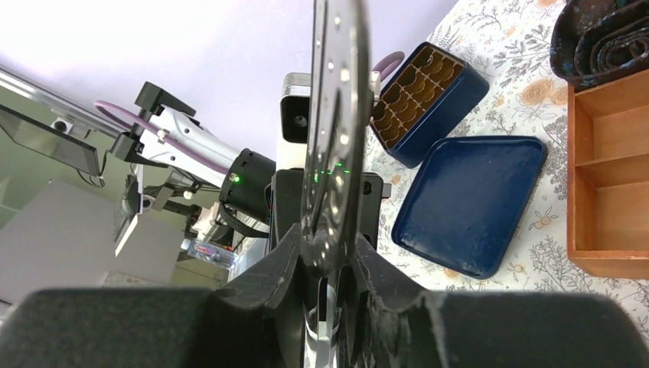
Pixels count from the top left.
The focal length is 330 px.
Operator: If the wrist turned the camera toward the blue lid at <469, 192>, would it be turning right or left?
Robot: right
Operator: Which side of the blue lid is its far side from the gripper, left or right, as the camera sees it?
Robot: right
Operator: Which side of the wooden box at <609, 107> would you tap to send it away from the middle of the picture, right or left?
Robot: left
